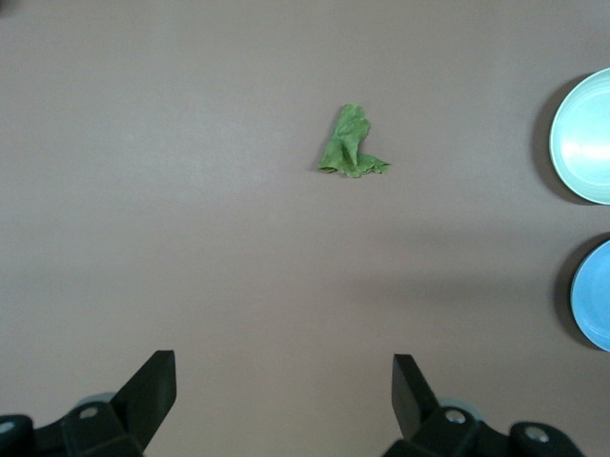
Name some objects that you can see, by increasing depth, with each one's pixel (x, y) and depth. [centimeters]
1. blue plate: [579, 133], 54.9 cm
2. green lettuce leaf: [341, 154], 55.5 cm

